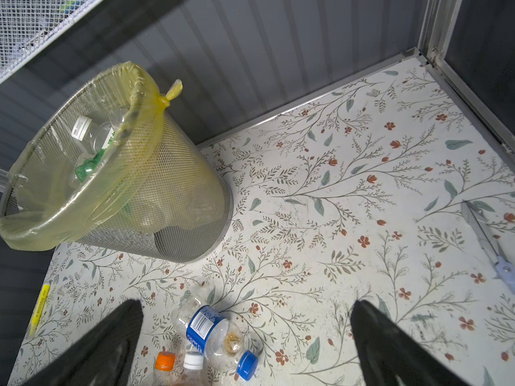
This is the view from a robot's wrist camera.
> Distance and direction, both horizontal and vertical, from the gripper's aim to the blue-labelled bottle at (214,334)?
54 millimetres to the left, then 241 millimetres down
> how much distance between gripper fingers and the bin at (110,186)
213 millimetres
> the depth at the blue-labelled bottle at (214,334)?
327 millimetres
